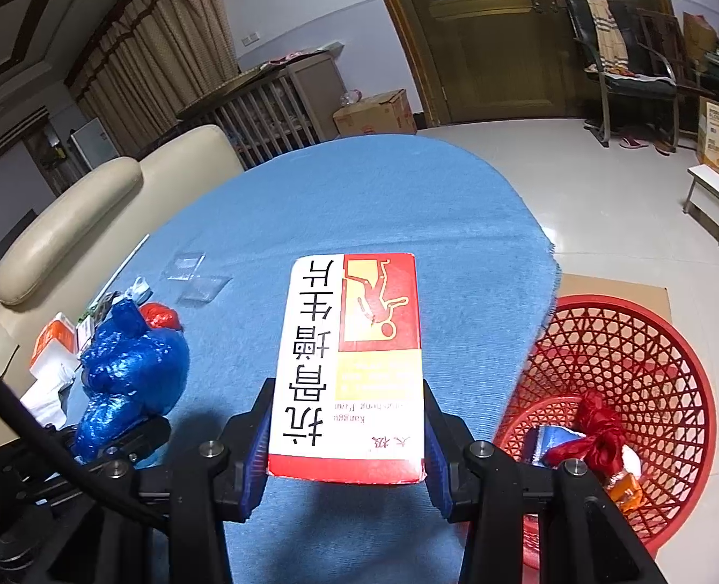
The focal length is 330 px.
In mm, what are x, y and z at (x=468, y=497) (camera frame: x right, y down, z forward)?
(26, 47, 62)

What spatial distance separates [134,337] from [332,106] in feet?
7.745

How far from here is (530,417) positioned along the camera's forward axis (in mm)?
317

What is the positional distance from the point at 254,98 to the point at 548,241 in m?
2.194

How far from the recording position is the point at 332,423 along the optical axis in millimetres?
85

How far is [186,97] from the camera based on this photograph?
100.86 inches

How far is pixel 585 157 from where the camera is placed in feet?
4.621

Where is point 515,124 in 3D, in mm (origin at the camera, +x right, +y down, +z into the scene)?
(1146, -1206, 1968)

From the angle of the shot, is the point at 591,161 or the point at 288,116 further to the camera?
the point at 288,116

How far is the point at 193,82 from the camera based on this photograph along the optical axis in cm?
242.8

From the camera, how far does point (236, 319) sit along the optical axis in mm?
323

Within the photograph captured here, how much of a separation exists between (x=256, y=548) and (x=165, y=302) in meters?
0.373

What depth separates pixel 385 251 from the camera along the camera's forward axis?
1.059 feet

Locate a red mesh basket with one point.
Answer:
(659, 366)

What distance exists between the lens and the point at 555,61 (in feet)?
5.183

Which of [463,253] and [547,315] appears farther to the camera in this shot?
[463,253]

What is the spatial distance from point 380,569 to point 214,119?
8.607 feet

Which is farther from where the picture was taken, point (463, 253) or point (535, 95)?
point (535, 95)
